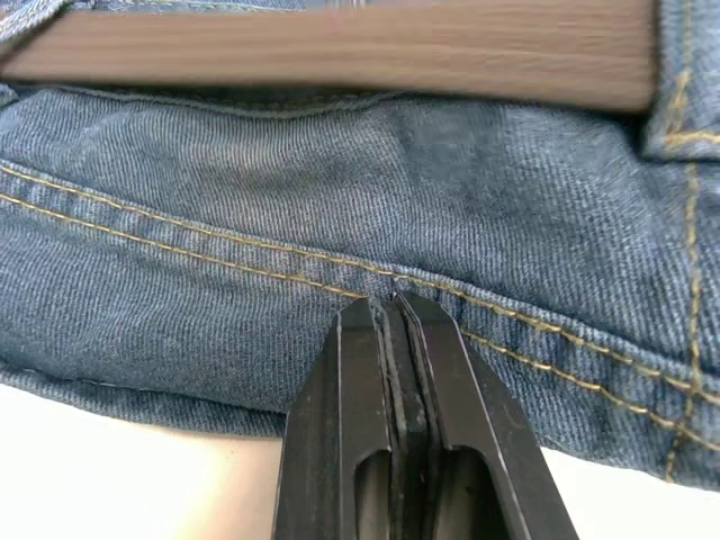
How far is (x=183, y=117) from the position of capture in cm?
11.5

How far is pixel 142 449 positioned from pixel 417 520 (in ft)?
0.230

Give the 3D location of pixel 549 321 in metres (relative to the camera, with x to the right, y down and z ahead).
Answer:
(0.035, 0.010, 0.081)

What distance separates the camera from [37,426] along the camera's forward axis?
0.105m

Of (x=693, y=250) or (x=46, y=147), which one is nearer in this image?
(x=693, y=250)

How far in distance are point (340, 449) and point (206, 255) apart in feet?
0.208

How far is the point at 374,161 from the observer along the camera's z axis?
102 millimetres

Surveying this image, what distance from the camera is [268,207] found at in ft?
0.343

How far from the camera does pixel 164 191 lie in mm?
110

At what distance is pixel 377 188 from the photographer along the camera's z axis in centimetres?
10.1

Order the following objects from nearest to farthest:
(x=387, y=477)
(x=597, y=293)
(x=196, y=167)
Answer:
(x=387, y=477)
(x=597, y=293)
(x=196, y=167)

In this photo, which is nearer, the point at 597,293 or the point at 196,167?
the point at 597,293

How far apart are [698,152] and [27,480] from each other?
0.514ft

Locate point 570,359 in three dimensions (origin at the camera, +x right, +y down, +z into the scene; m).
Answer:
(0.038, 0.017, 0.079)

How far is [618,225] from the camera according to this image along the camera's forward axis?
81mm

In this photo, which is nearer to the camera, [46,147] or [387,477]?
[387,477]

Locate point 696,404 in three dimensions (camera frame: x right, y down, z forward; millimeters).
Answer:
(54, 22, 69)

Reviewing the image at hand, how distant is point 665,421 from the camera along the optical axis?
0.072m

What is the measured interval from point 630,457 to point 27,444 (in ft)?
0.420

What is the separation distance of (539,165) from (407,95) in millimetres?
36

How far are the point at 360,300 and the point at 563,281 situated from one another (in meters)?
0.038

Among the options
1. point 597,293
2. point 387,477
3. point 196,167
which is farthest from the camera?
point 196,167

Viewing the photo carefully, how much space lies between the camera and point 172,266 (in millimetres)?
105
